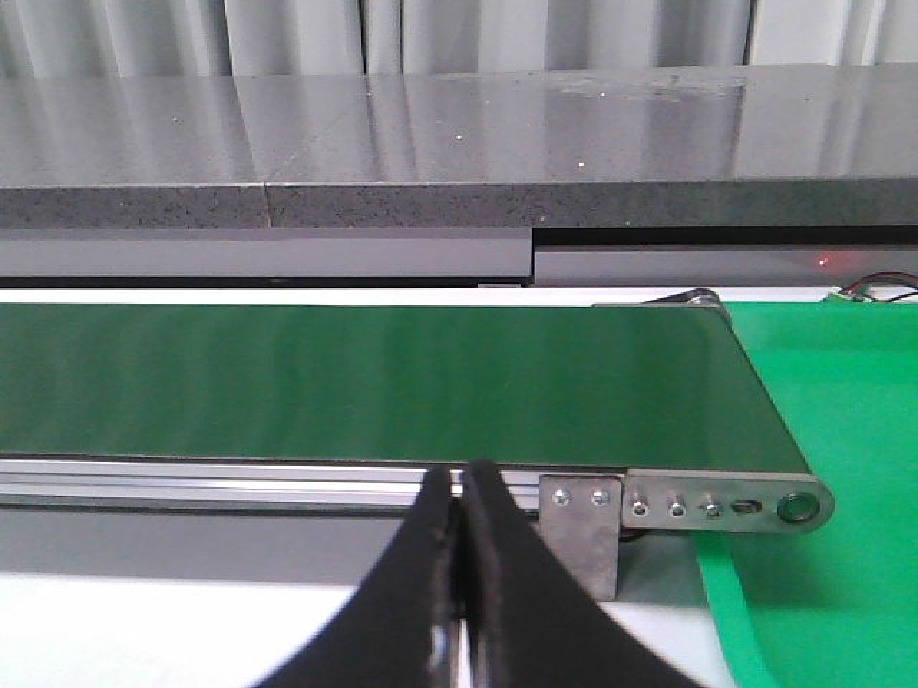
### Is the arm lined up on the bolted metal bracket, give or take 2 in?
no

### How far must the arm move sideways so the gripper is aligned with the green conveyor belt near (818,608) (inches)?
6.0 in to the right

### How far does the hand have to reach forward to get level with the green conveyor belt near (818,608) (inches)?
approx. 5.8 in

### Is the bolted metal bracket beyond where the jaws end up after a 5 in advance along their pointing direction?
yes

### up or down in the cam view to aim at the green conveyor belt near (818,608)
down

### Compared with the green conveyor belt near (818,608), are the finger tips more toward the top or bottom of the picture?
top

